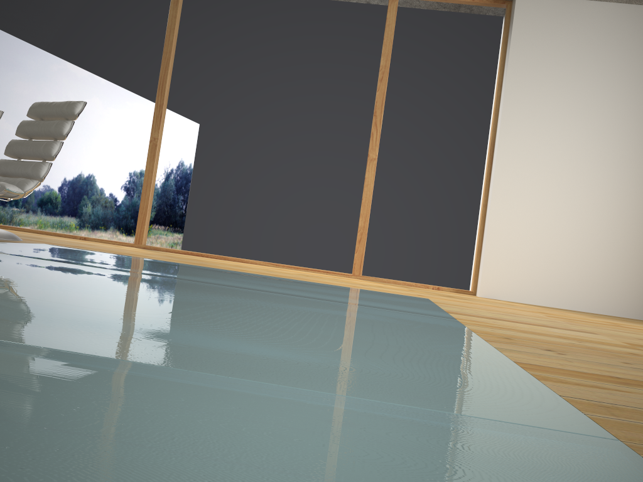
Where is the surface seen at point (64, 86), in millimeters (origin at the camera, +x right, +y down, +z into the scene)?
(-2273, -1221, 4920)

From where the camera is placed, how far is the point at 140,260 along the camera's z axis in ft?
10.6

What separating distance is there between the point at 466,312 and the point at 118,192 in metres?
3.34

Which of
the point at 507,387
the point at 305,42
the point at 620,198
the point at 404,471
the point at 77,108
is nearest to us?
the point at 404,471

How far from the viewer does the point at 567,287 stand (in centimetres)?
431

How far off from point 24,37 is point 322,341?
16.3 ft

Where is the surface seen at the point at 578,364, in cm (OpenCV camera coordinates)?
(67, 37, 145)

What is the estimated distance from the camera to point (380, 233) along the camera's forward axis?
461 cm

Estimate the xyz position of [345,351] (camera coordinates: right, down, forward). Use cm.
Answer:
(5, 27, 118)

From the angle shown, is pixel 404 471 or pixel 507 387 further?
pixel 507 387

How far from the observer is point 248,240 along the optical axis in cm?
470

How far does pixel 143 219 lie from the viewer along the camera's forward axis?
4.77 m

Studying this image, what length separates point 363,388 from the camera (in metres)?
0.87

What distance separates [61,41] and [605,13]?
4581 mm

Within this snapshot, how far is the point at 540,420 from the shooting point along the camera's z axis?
2.72 ft

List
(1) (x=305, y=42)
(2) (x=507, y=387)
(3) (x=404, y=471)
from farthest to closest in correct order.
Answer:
1. (1) (x=305, y=42)
2. (2) (x=507, y=387)
3. (3) (x=404, y=471)

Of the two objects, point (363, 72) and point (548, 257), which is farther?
point (363, 72)

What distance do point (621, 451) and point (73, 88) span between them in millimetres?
5135

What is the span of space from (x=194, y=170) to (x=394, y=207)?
1734mm

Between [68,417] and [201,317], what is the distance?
79cm

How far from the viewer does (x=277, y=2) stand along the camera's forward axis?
4.79m

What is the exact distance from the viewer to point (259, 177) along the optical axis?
472 cm
